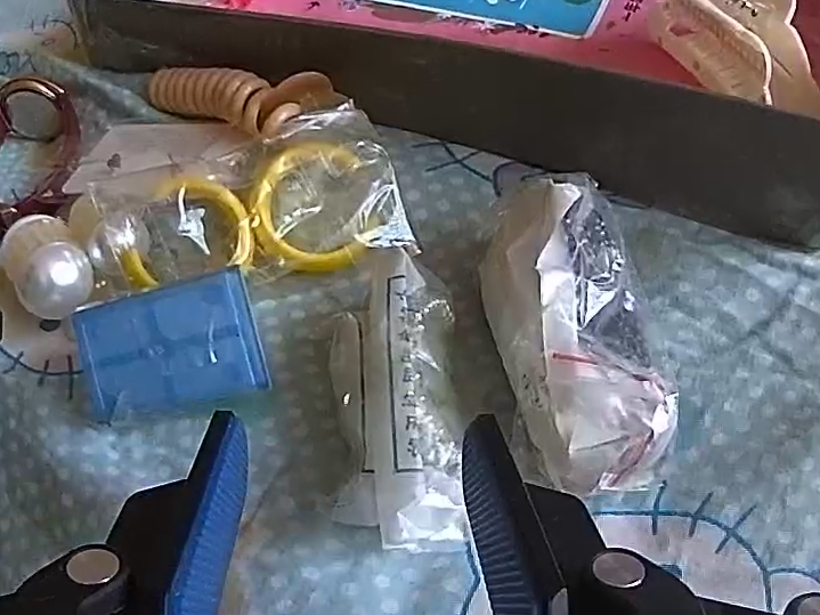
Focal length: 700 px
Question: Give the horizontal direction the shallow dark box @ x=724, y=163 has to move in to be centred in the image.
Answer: left

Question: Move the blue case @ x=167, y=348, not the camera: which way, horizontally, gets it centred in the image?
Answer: right

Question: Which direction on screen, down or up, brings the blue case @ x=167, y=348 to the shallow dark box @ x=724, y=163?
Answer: up

